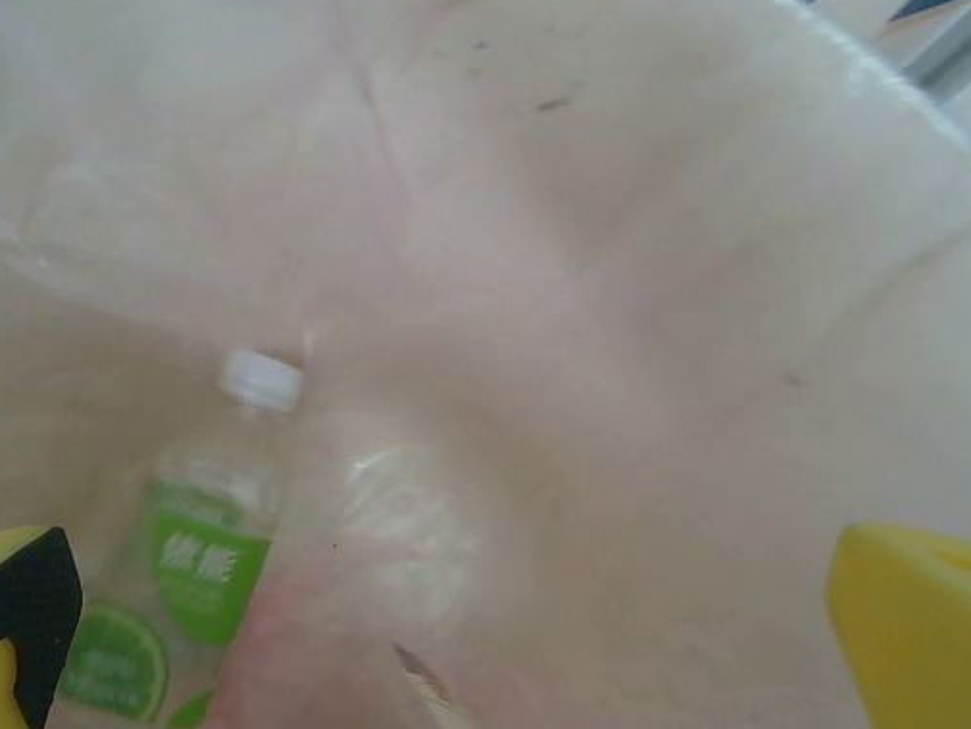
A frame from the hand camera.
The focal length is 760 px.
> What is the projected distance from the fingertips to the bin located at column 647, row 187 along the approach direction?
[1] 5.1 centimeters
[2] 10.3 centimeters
2
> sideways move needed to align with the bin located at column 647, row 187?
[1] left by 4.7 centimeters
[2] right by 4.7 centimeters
2
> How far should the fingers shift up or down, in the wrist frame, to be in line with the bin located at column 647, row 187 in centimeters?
up by 1.4 centimeters
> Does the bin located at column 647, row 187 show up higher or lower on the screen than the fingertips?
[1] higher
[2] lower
1
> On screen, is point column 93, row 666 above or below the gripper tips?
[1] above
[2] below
2
